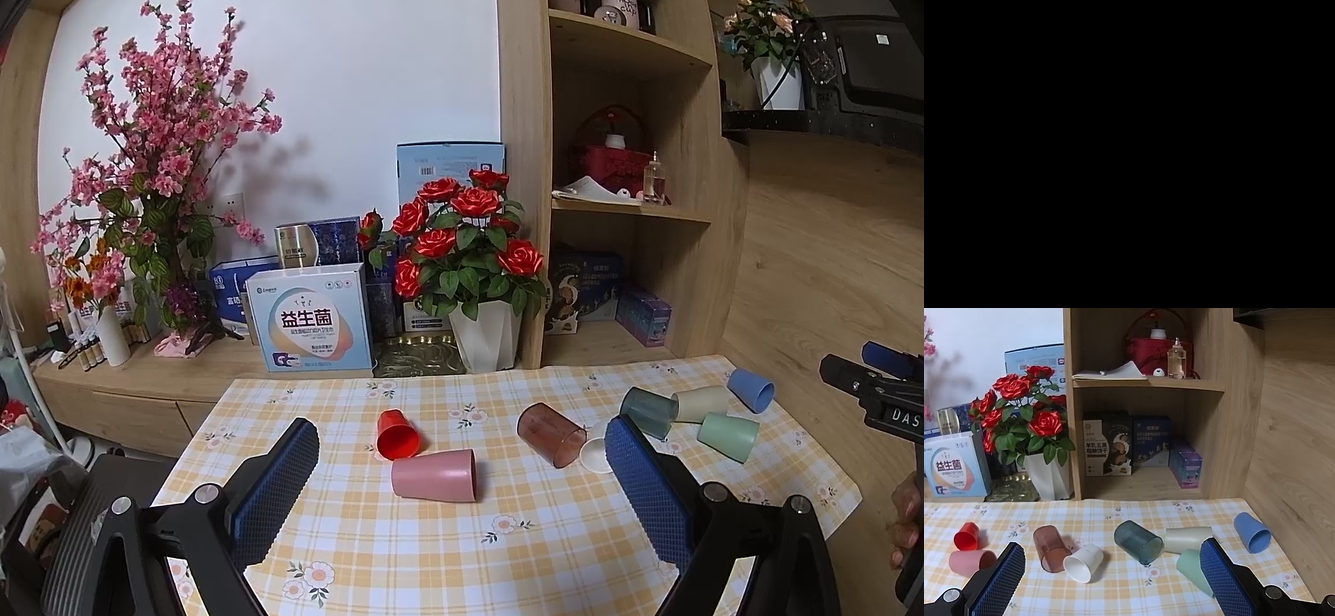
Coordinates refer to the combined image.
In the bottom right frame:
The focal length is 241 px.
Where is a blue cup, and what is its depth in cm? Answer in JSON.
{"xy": [1252, 532], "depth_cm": 48.5}
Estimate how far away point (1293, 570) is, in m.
0.426
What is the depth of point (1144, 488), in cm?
83.7
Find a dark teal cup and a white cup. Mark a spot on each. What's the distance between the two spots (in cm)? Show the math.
Dark teal cup: at (1138, 543), depth ≈ 47.8 cm
White cup: at (1084, 562), depth ≈ 43.2 cm
Offset in the image plane ≈ 11.0 cm
Depth offset = 47.8 − 43.2 = 4.6 cm
Distance = √(offset in the image plane² + depth offset²) = √(11.0² + 4.6²) = 11.9 cm
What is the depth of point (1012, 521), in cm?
63.7
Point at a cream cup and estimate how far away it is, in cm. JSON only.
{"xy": [1187, 539], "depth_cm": 48.8}
